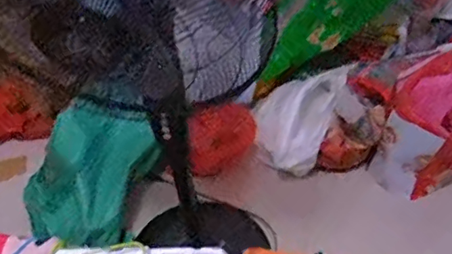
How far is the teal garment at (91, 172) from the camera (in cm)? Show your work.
Edge pixels: (123, 109), (63, 242)
True span ≈ 35.9 cm
Span in the image = sqrt((123 - 63)^2 + (242 - 109)^2) = 146 px
Focal length ≈ 530 px
Distance = focal length * true span / span in the image = 530 * 35.9 / 146 = 130.3 cm
